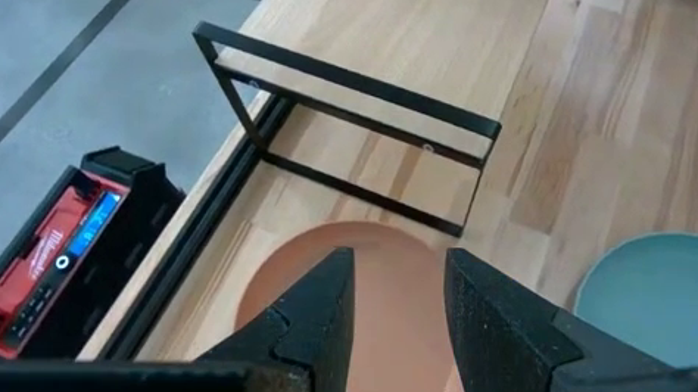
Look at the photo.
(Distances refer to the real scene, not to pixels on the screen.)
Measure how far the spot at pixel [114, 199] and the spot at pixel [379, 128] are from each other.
85.5 cm

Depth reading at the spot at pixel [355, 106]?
30.9 cm

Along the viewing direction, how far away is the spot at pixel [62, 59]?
174.3 cm

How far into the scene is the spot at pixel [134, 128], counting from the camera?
156.7 cm

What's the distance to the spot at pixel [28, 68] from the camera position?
174.0 cm

